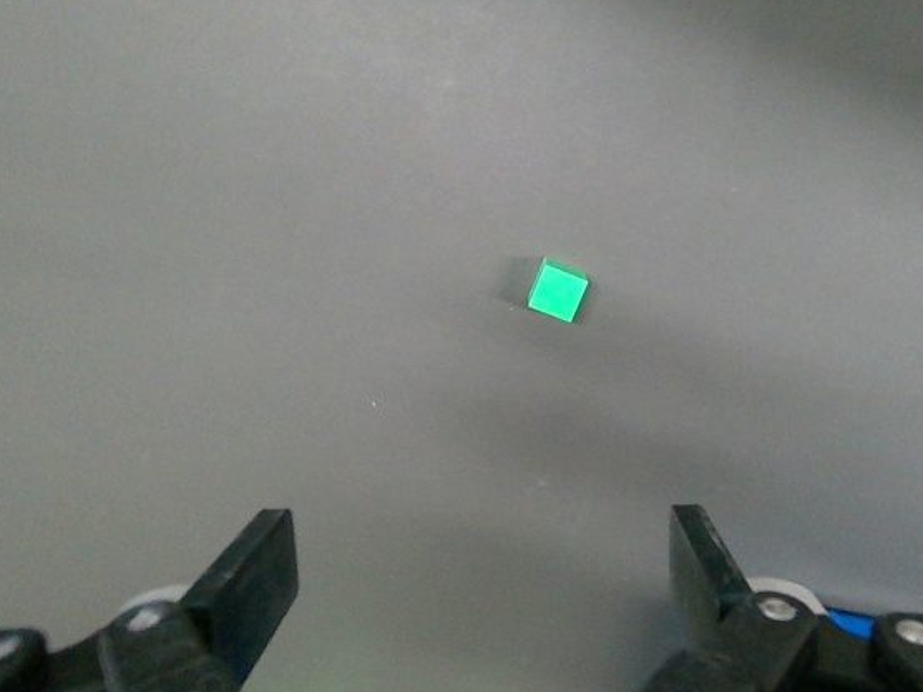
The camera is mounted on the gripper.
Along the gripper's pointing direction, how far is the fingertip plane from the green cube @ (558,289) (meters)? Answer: 0.331
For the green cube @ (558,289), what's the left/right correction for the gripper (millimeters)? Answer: 35 to the right
